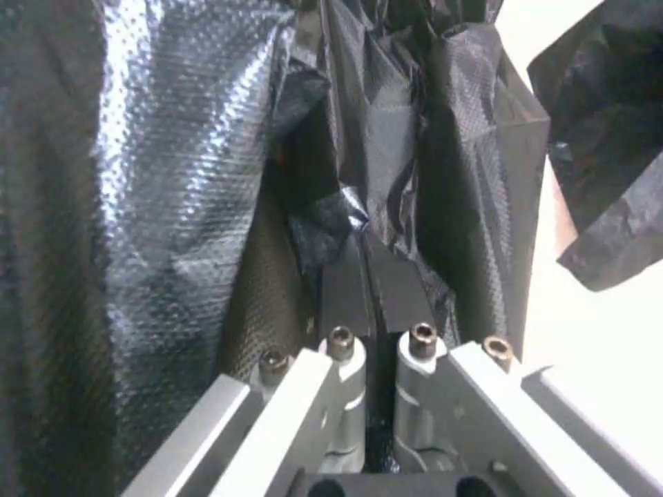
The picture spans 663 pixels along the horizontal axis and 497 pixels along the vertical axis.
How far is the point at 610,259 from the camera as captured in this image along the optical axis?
1.035 ft

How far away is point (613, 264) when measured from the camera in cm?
31.6

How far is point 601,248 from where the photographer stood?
0.31 m
